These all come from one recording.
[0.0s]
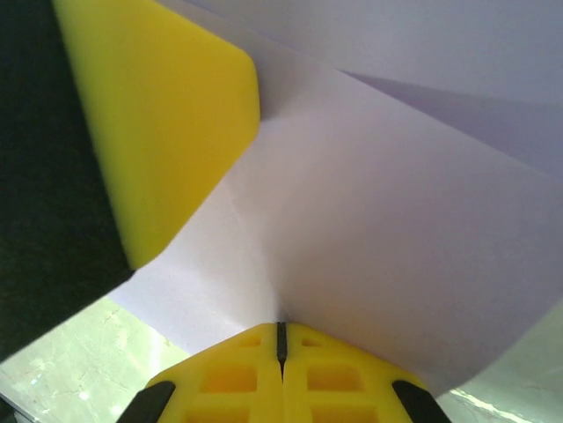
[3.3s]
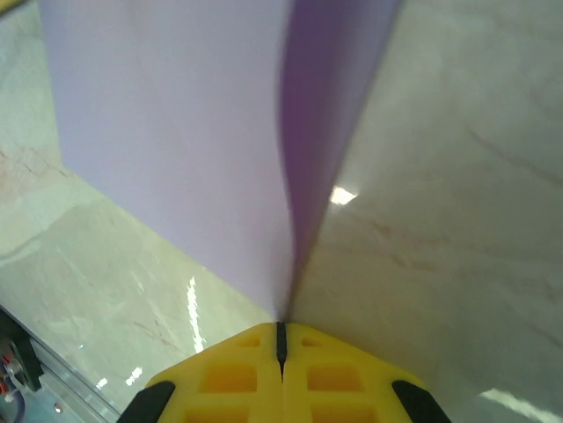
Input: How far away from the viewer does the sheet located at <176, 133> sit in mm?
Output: 86 mm.
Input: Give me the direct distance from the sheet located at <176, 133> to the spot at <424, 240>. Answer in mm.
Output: 62 mm.
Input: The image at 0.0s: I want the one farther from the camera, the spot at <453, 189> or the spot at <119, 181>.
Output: The spot at <453, 189>.
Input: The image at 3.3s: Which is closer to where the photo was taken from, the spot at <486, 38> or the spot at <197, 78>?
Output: The spot at <486, 38>.
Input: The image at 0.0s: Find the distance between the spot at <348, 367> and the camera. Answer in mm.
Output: 70 mm.
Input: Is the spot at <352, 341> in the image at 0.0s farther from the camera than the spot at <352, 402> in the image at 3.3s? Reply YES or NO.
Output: YES.
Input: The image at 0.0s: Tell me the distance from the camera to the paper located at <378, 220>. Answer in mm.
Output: 70 mm.
